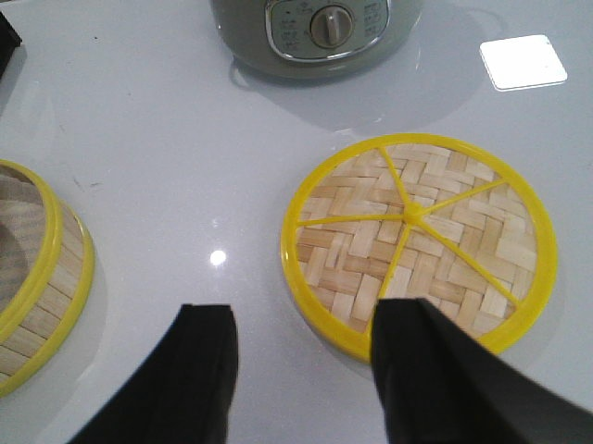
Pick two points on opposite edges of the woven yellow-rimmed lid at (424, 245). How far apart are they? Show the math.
Physical span ≈ 21.8 cm
Opposite edges: (281, 254), (555, 237)
Apparent span = √((555 − 281)² + (254 − 237)²) = 275 px
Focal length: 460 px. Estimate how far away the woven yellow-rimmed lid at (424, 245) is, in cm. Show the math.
Depth = focal length × physical span ÷ apparent span = 460 × 21.8 ÷ 275 = 36.5 cm
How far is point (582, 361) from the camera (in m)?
0.33
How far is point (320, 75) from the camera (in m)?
0.49
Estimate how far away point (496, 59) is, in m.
0.51
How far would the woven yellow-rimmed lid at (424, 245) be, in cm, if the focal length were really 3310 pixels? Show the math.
Depth = focal length × physical span ÷ apparent span = 3310 × 21.8 ÷ 275 = 262.4 cm
